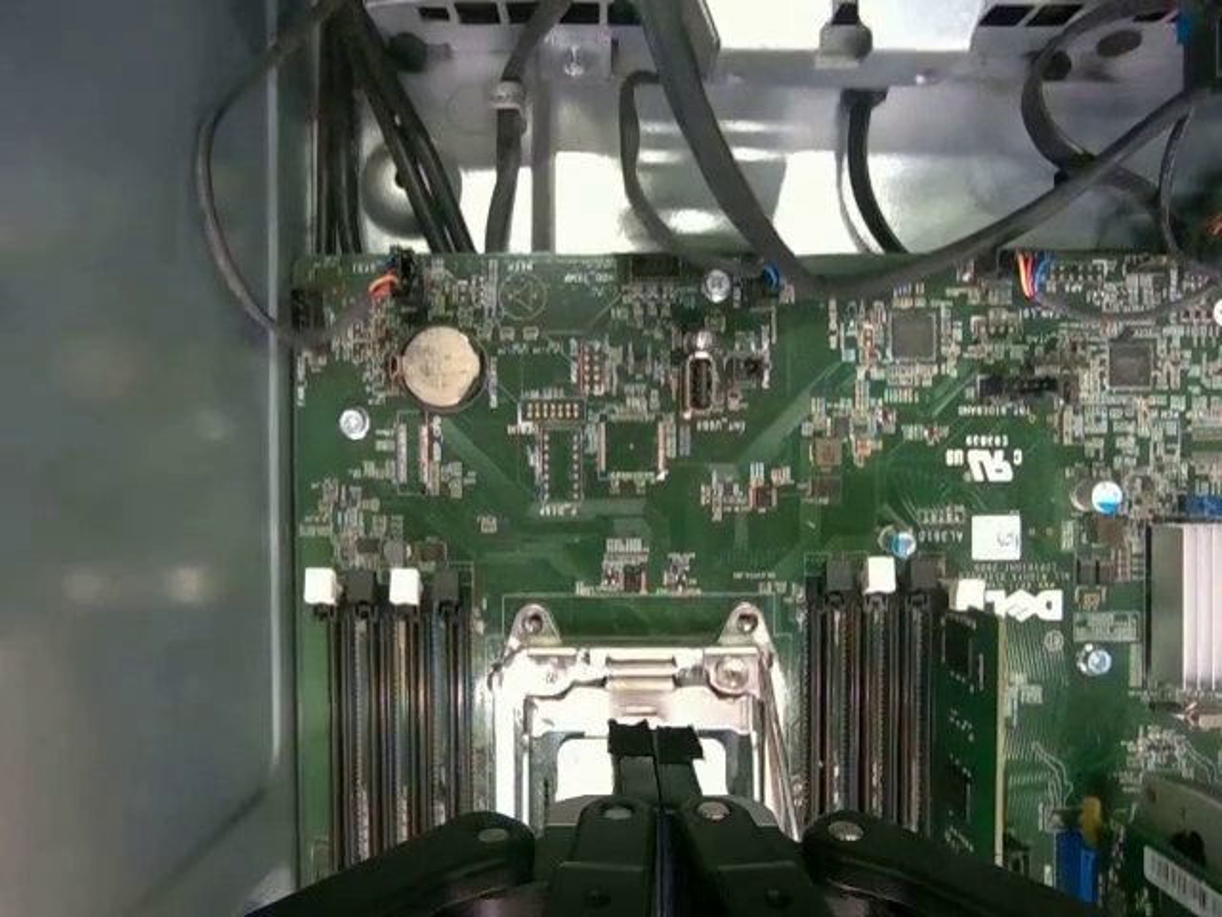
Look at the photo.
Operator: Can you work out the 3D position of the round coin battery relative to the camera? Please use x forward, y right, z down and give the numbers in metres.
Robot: (0.193, -0.043, -0.026)
